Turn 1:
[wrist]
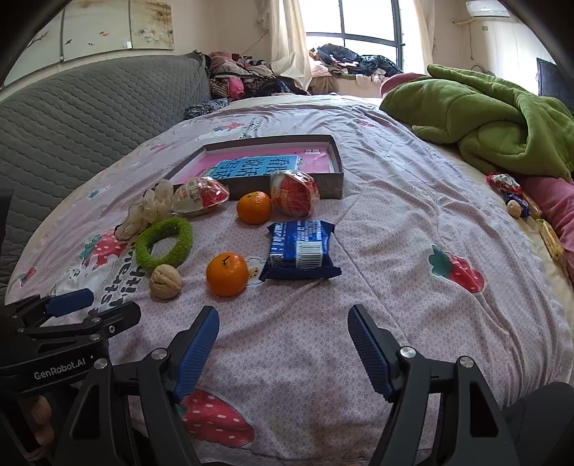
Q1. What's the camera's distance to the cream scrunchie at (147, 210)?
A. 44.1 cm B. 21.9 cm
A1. B

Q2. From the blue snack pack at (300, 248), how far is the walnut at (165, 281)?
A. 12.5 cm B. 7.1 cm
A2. A

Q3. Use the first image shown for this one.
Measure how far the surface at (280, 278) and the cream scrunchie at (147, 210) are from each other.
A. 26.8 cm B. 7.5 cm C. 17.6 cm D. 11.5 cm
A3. C

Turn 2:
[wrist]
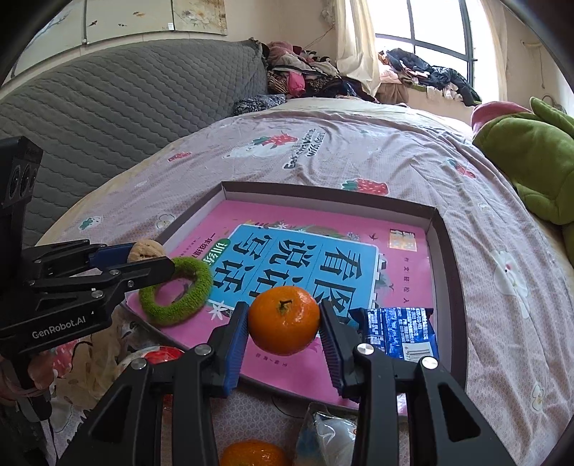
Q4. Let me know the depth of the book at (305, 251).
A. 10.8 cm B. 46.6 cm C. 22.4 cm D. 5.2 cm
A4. C

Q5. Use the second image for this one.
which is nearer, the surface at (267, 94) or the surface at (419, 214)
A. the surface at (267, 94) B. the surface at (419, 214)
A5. B

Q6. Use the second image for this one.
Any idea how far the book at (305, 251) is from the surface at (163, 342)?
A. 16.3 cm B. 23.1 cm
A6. A

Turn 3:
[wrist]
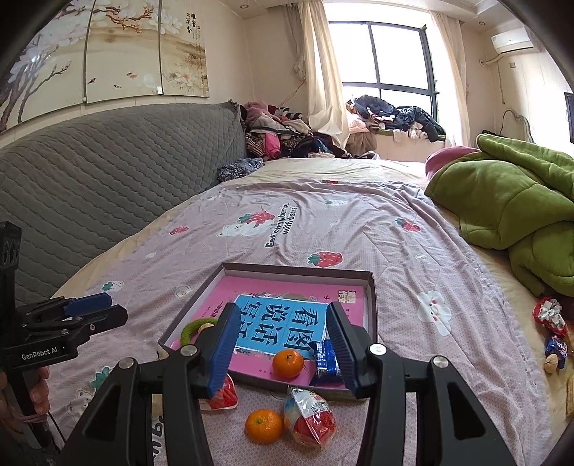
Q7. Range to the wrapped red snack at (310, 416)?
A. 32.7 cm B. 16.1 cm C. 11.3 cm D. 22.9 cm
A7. B

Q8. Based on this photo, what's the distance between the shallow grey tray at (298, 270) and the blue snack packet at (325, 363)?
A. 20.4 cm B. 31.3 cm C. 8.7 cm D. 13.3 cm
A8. A

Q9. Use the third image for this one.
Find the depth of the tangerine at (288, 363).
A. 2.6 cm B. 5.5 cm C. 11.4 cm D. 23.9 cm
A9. D

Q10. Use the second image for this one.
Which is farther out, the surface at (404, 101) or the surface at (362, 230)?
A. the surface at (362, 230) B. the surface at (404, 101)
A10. B

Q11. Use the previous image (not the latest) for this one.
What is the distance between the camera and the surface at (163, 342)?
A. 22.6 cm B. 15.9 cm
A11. B

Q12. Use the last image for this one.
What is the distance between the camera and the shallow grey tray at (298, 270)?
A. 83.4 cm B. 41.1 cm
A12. B

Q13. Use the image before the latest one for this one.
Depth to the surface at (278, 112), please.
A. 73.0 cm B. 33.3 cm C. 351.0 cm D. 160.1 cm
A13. A

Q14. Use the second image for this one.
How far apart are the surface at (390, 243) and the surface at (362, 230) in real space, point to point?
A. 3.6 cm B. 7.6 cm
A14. A

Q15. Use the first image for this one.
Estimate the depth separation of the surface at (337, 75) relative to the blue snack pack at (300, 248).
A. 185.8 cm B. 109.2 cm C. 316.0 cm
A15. A

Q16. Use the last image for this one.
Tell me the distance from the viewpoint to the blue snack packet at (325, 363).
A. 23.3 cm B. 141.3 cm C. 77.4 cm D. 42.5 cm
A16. A

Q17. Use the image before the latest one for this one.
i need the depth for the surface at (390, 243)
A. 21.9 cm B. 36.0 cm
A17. A

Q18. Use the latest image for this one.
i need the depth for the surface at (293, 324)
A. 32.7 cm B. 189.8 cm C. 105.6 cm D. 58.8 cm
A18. A

